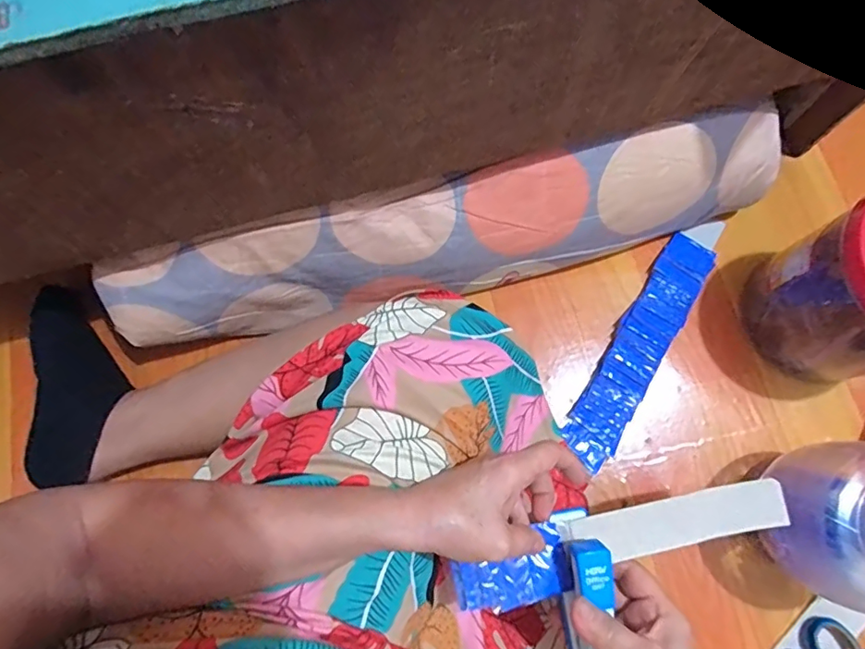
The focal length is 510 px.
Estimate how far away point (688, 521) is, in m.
0.381
